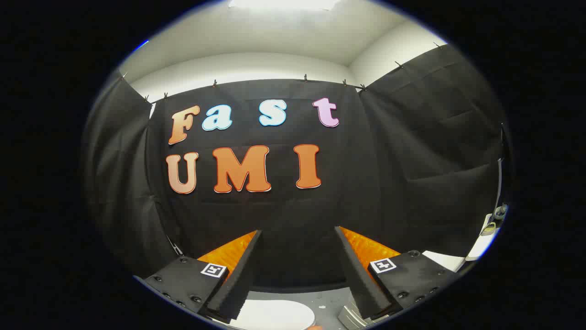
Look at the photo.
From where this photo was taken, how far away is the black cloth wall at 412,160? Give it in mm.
763mm
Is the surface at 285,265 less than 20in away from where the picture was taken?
nope
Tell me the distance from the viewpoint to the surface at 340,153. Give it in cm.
100.0cm
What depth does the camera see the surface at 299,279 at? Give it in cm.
85.7cm
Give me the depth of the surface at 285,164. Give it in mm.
923mm
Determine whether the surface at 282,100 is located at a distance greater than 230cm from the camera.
nope
